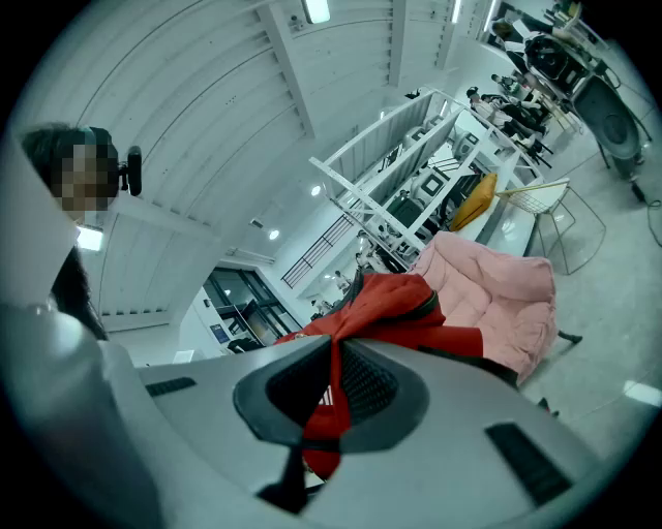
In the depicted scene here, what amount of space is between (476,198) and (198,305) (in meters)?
4.690

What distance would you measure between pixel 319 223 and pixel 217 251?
4.727 meters

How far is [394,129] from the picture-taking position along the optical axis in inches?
53.04

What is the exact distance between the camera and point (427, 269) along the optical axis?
86.7 cm

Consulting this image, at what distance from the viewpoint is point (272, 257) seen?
657.4 cm

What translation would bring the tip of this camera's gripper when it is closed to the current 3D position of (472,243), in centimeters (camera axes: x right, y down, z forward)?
(74.9, -15.4, 58.4)

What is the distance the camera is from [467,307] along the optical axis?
67.4 centimetres

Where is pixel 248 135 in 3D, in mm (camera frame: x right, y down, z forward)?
(-932, -1352, 1275)

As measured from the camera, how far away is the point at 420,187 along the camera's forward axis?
3.846 ft

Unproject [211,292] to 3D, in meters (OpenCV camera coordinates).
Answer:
(-3.569, 0.893, 3.760)

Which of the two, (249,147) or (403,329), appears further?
(249,147)

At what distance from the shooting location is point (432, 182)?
1165mm

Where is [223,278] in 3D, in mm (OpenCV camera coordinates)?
(-3789, 562, 4628)

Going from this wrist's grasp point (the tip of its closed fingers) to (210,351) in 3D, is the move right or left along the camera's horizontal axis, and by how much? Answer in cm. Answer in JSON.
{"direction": "left", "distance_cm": 225.8}

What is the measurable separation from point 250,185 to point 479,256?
7.691 feet

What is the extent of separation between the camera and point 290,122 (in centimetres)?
147.8

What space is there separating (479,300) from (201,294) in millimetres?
4610

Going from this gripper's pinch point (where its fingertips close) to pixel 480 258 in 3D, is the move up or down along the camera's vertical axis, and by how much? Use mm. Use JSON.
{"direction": "up", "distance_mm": 69}

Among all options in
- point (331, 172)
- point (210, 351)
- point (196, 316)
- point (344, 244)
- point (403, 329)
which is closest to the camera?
point (403, 329)

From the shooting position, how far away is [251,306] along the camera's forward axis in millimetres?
4005

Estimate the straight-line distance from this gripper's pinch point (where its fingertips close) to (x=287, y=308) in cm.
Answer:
627.8

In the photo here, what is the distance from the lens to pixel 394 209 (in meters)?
1.173

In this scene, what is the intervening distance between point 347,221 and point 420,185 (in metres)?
5.119

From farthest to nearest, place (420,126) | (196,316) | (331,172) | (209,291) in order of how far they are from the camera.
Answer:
(209,291), (196,316), (420,126), (331,172)

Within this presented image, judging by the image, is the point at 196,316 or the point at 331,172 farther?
the point at 196,316

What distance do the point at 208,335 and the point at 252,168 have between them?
3060mm

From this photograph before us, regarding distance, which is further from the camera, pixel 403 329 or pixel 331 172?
pixel 331 172
